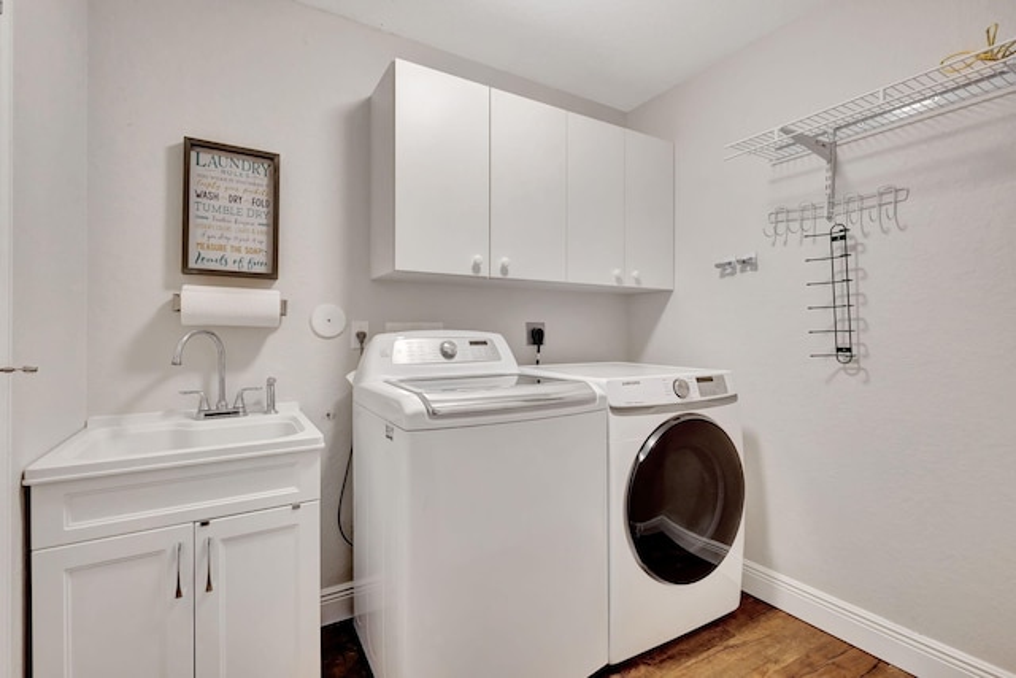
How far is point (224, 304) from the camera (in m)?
1.591
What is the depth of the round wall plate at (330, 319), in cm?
185.5
